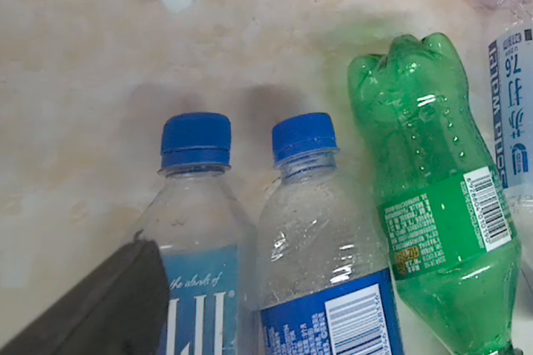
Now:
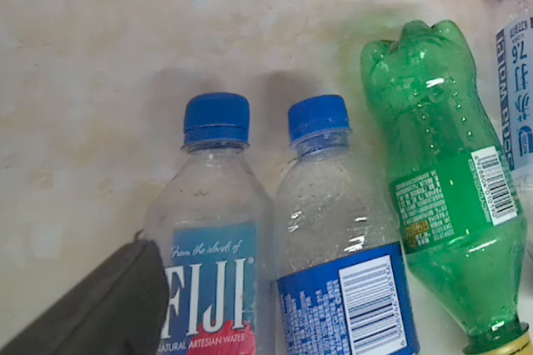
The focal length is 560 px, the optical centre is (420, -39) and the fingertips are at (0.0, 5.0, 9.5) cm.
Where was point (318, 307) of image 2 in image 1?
[302, 342]
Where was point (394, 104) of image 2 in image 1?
[383, 122]
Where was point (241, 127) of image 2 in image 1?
[222, 149]
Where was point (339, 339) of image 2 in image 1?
out of view
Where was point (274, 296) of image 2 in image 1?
[256, 328]
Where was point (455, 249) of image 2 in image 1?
[446, 276]
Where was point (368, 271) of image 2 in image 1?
[355, 302]
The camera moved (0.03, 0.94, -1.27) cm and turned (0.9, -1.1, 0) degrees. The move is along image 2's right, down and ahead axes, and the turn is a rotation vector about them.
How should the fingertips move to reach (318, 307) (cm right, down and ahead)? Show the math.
In image 1: (302, 342)
Lens distortion: small
Corrected for the turn = (302, 342) rotated by (-0.9, 1.1, 0) degrees = (312, 353)
Shift in y = 353 - 307 = 46 px
Pixels from centre = 353 - (-39) = 392 px
Depth = (focal length * move down - pixels from centre * move ahead) / shift = (560 * 0.94 - 392 * (-1.27)) / 46 = (526.4 - (-497.84)) / 46 = 1024.24 / 46 = 22.3 cm
Right of the camera ~ -4.1 cm
Down from the camera ~ 13.0 cm
Offset = (right, down, depth) - fingertips = (-4.1, 13.0, 22.3) - (0.0, 5.0, 9.5) = (-4.1, 8.0, 12.8) cm
Between the fingers? no
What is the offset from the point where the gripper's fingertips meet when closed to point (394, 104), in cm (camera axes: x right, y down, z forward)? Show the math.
In image 1: (383, 122)
Lens distortion: small
Corrected for the turn = (383, 122) rotated by (-0.9, 1.1, 0) degrees = (394, 131)
Shift in y = 131 - 104 = 27 px
Pixels from centre = 131 - (-39) = 170 px
Depth = (focal length * move down - pixels from centre * move ahead) / shift = (560 * 0.94 - 170 * (-1.27)) / 27 = (526.4 - (-215.9)) / 27 = 742.3 / 27 = 27.5 cm
Right of the camera ~ -1.3 cm
Down from the camera ~ 6.6 cm
Offset = (right, down, depth) - fingertips = (-1.3, 6.6, 27.5) - (0.0, 5.0, 9.5) = (-1.3, 1.6, 18.0) cm
Between the fingers? no
